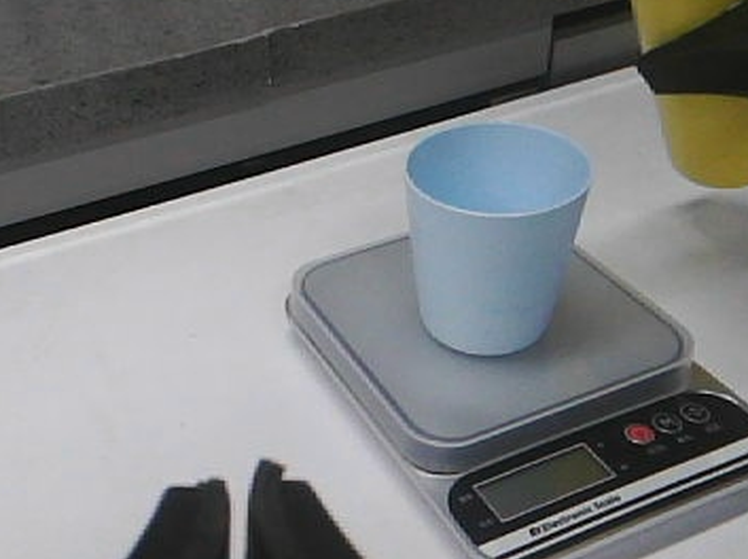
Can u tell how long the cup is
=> About 3.9in.
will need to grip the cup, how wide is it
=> 2.5in, roughly.
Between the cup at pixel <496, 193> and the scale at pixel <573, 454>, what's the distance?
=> 4.7in or so.
